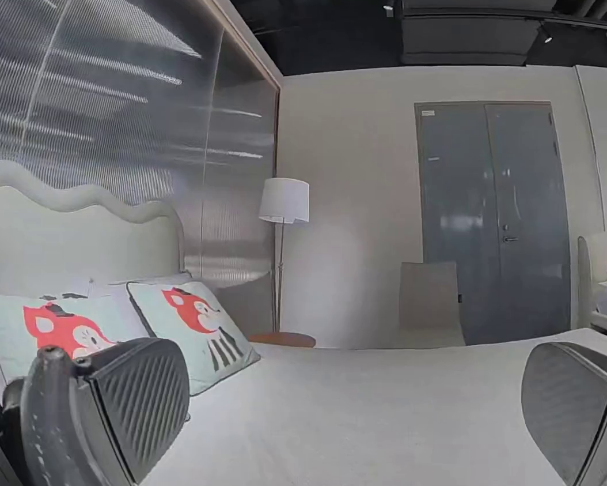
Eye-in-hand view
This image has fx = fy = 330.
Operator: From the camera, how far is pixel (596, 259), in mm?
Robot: The depth is 2094 mm.
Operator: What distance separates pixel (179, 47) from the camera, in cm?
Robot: It's about 159.8 cm away.
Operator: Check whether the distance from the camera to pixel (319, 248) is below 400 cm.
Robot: yes
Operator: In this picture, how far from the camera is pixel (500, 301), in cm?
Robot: Looks like 257.0 cm.
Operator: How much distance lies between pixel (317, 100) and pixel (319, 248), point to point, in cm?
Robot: Roughly 148.7 cm in a straight line.
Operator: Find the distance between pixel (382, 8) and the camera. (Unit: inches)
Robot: It's about 114.4 in away.
